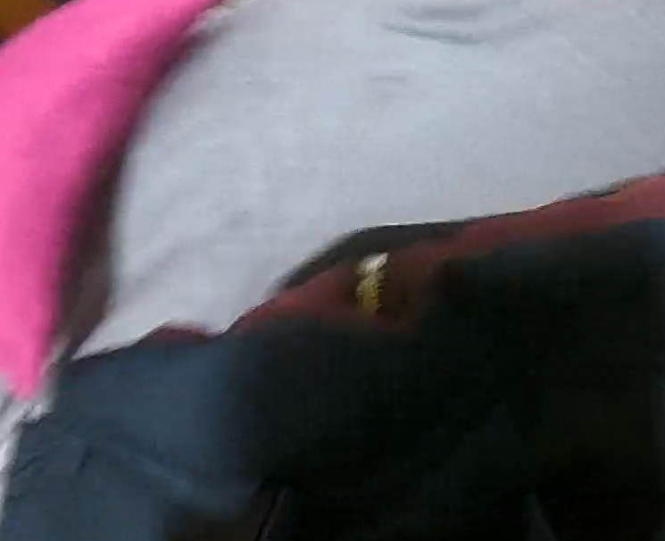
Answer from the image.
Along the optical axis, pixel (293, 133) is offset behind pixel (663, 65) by 13.5cm.
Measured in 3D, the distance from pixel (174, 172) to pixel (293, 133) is 10.2cm.
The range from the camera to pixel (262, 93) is 39.6cm.
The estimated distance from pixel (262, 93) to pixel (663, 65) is 27.3cm.
